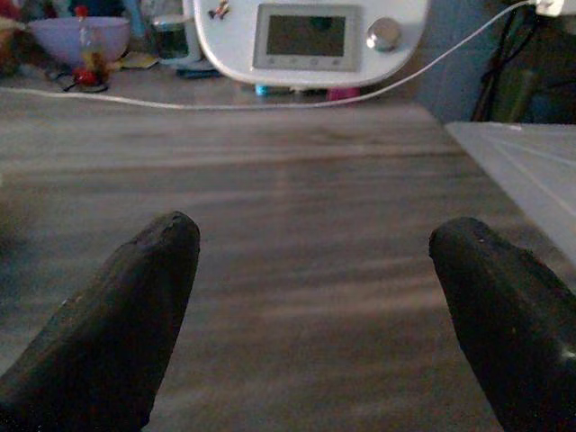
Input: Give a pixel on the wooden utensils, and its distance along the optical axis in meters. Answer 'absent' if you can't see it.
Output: absent
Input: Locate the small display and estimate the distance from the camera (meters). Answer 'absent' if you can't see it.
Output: (306, 40), 0.41 m
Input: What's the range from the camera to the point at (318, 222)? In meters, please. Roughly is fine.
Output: 0.21
